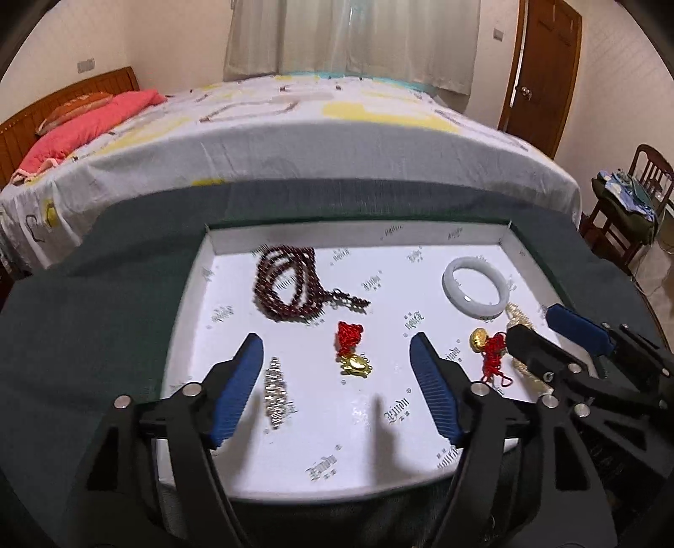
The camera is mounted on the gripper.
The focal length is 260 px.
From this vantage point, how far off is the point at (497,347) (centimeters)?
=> The depth is 16.6 centimeters.
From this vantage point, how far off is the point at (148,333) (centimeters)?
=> The depth is 16.9 centimeters.
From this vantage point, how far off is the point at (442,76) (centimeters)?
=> The depth is 126.4 centimeters.
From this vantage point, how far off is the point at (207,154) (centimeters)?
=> The depth is 36.2 centimeters.
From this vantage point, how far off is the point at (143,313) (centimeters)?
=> The depth is 18.2 centimeters.
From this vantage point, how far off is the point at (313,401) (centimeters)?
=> The depth is 14.7 centimeters.
